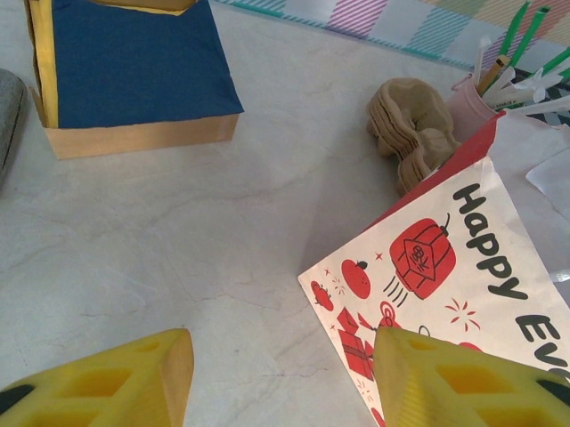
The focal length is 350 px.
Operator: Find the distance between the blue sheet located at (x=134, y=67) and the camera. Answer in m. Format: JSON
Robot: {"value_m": 0.424}
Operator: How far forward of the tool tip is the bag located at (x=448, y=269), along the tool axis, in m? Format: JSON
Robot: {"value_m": 0.112}
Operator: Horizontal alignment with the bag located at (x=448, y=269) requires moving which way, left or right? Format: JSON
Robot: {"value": "right"}
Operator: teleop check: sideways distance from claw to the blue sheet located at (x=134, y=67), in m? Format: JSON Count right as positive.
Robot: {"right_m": -0.178}
